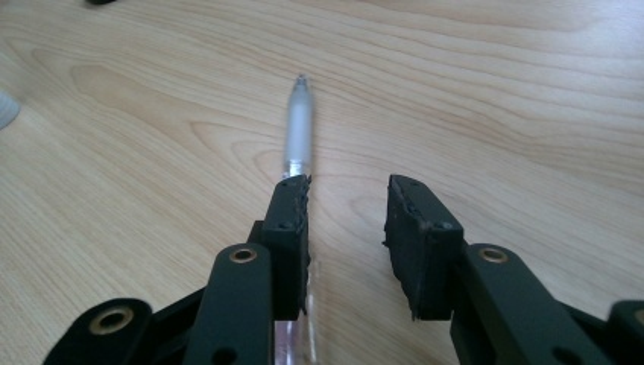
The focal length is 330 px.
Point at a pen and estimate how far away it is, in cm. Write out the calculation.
Pixel: (299, 128)
Edge pixels: (287, 126), (311, 126)
Size in the image = 311 - 287 = 24 px
Actual size ≈ 1.1 cm
Depth = focal length × actual size / size in the image = 330 × 1.1 / 24 = 15.1 cm
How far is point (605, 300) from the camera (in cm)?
9.6
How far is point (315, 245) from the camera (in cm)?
12.4
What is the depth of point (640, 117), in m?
0.12
